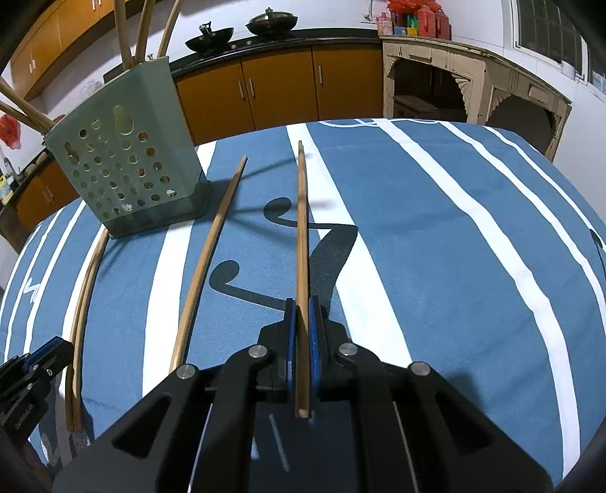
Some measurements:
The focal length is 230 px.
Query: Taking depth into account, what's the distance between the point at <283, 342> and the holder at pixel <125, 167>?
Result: 18.6 centimeters
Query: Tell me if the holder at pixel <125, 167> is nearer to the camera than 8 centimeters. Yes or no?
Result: No
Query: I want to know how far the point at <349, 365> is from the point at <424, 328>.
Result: 7.2 centimeters
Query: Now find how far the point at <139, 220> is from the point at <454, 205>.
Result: 30.3 centimeters
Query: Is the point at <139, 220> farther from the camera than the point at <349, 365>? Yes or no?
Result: Yes
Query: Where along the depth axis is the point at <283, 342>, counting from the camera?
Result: 8.3 centimeters
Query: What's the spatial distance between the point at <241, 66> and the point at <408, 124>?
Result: 111.5 centimeters
